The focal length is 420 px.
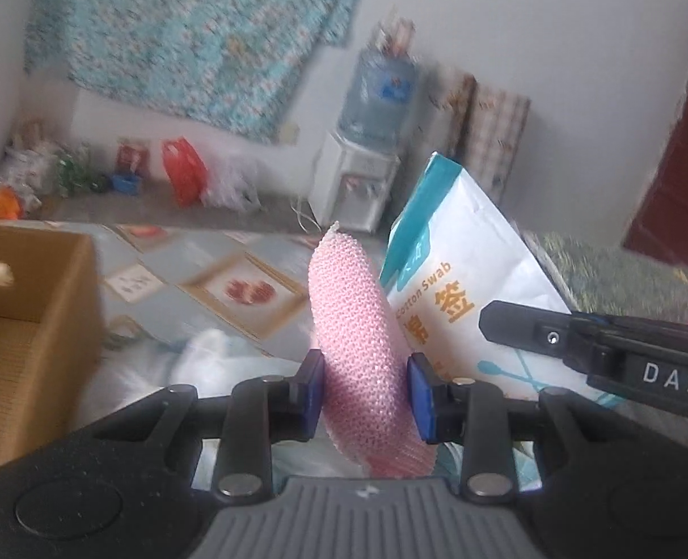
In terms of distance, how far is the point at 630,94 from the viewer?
1925 mm

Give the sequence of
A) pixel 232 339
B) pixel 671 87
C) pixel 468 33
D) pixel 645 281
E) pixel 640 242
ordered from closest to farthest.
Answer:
pixel 232 339 < pixel 645 281 < pixel 468 33 < pixel 671 87 < pixel 640 242

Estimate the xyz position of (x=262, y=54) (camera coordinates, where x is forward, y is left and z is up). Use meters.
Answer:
(1.574, 0.349, 0.928)

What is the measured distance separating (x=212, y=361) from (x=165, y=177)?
1.75 m

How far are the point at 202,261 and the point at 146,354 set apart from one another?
0.30 m

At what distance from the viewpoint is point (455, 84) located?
1.66 metres

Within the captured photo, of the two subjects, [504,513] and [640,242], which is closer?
[504,513]

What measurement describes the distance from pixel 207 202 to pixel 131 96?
23.05 inches

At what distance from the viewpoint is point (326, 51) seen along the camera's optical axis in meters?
1.63

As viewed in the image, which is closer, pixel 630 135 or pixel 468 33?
pixel 468 33

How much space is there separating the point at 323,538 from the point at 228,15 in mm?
1842

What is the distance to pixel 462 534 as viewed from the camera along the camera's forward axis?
0.166ft

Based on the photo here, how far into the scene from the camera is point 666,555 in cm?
3.6

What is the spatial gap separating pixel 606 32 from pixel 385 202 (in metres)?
1.59

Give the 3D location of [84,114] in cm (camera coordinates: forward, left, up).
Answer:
(152.1, 114.9, 70.5)

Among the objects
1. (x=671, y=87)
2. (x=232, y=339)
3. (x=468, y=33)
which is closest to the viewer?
(x=232, y=339)

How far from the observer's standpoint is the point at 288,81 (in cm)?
166.2

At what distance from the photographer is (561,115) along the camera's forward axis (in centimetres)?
192.5

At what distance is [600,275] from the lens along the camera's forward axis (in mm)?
636

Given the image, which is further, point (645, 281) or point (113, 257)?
point (645, 281)

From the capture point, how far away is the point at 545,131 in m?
1.96

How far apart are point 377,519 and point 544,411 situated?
0.05 metres

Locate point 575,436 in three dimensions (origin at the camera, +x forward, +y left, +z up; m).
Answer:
(0.072, -0.045, -0.032)
